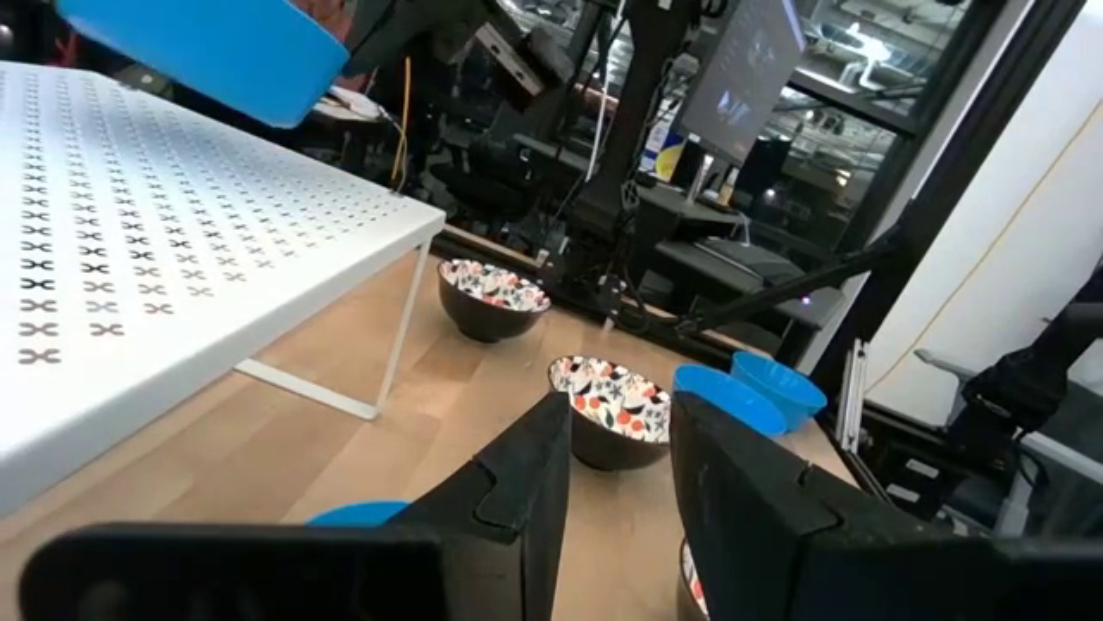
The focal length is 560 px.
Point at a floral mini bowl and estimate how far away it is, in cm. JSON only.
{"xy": [617, 402], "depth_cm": 49.7}
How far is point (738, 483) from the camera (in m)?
0.070
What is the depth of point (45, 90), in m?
0.271
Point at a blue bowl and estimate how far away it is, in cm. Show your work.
Position in the image: (764, 373)
Edge pixels: (746, 352), (809, 416)
Size in pixels = √((809 - 746)² + (416 - 352)²) = 90 px
True size ≈ 10.9 cm
Distance = focal length · true size / size in pixels = 560 · 10.9 / 90 = 67.8 cm
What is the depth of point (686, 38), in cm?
61.8
